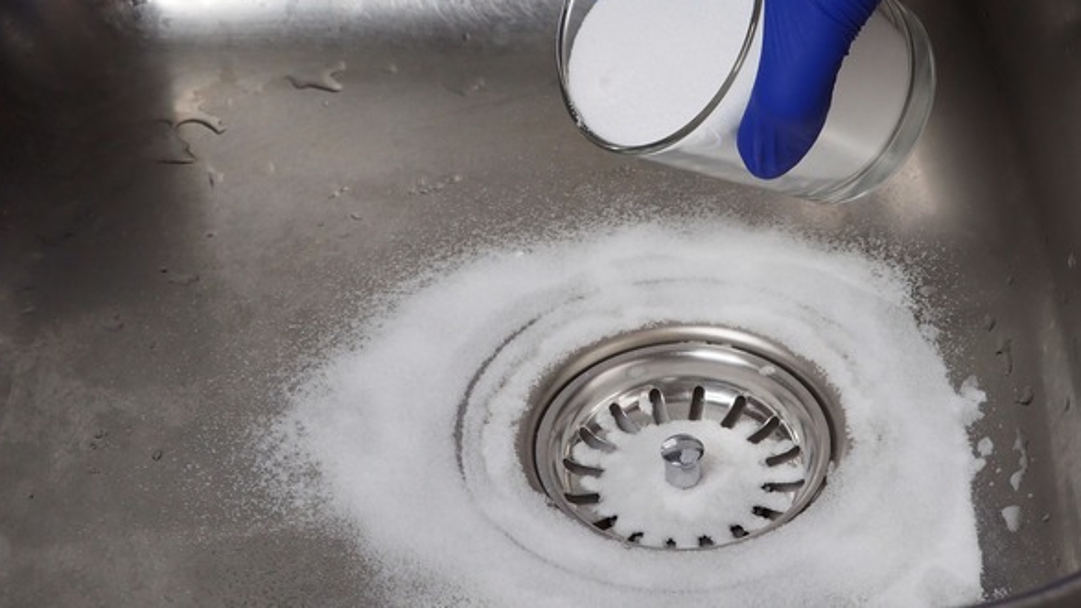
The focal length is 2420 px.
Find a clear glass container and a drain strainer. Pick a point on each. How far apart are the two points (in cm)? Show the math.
Clear glass container: pixel (711, 126), depth ~ 54.6 cm
Drain strainer: pixel (684, 437), depth ~ 63.7 cm
Difference in the image plane ~ 7.9 cm
Depth difference = 63.7 - 54.6 = 9.1 cm
Straight-line distance = sqrt(difference in the image plane**2 + depth difference**2) = sqrt(7.9**2 + 9.1**2) = 12.1 cm
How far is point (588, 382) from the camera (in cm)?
65.5
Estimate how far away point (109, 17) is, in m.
0.74
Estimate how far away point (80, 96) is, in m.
0.73
